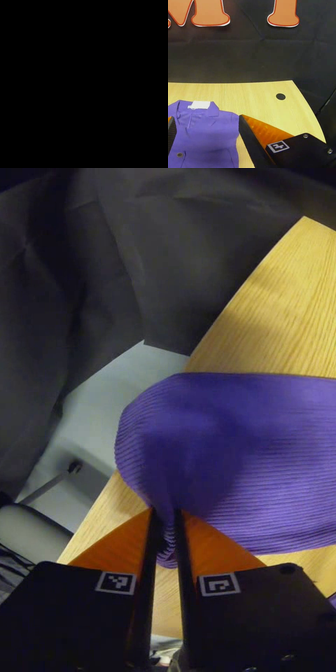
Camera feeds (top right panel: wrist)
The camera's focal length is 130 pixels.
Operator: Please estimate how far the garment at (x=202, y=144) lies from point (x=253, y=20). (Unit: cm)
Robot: About 54.4 cm, straight-line.
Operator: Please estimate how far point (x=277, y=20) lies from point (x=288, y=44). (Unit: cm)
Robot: About 14.9 cm, straight-line.
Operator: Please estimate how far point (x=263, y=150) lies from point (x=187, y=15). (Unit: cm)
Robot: About 49.5 cm, straight-line.
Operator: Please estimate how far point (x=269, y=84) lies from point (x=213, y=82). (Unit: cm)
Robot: About 33.2 cm, straight-line.
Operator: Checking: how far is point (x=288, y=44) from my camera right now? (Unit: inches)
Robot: It's 22.1 in away.
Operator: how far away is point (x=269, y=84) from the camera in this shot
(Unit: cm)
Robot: Around 76.4 cm.
